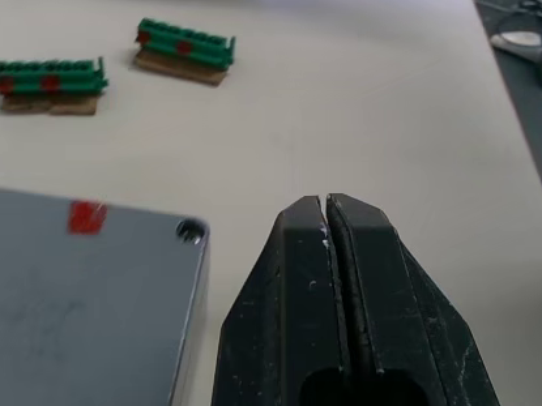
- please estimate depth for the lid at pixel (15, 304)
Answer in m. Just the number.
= 0.122
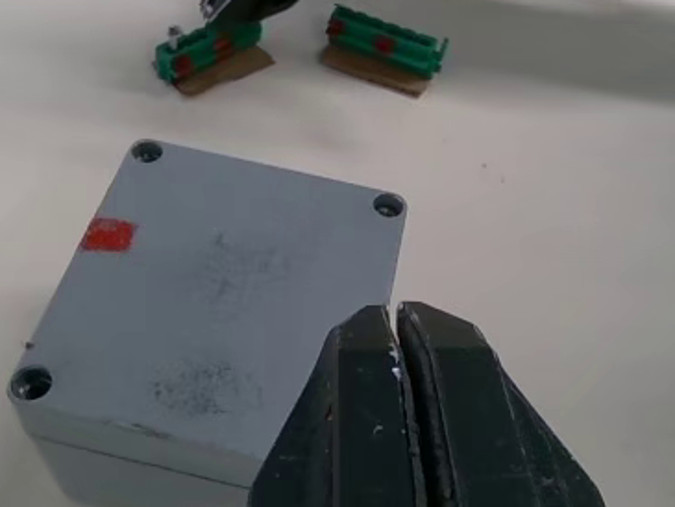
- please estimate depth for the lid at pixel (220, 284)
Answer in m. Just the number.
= 0.158
